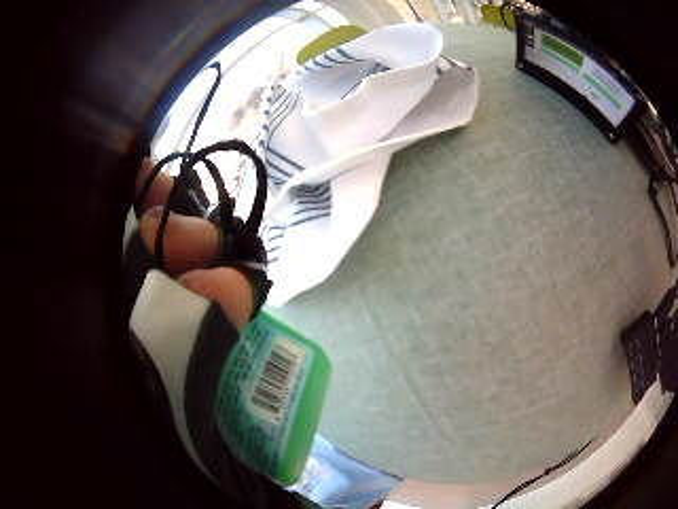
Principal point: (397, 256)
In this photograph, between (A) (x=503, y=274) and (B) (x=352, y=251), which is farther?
(B) (x=352, y=251)

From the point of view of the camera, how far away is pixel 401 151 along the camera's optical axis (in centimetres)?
12.5

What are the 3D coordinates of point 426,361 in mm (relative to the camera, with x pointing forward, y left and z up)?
(114, -22, -79)

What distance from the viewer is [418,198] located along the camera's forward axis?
0.392 ft

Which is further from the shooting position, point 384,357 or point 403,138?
point 384,357

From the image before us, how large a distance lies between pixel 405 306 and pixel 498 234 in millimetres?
81

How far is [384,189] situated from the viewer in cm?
13.0

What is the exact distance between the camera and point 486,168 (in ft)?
0.331

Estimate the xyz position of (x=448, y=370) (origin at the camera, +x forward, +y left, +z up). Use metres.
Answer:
(0.108, -0.038, -0.084)

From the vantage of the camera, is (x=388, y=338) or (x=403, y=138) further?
(x=388, y=338)

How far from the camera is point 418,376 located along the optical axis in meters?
0.116

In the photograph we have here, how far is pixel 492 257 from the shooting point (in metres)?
0.100

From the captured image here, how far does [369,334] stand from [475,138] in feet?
0.575

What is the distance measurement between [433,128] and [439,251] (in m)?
0.093

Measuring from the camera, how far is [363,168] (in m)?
0.114

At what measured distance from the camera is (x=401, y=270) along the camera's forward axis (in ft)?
0.404

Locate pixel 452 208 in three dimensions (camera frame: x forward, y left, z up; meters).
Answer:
(0.110, -0.037, 0.032)

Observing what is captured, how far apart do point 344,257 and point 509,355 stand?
150 mm

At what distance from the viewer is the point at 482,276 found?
0.336 ft

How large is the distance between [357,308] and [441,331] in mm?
70

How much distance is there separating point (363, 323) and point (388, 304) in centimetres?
3.0
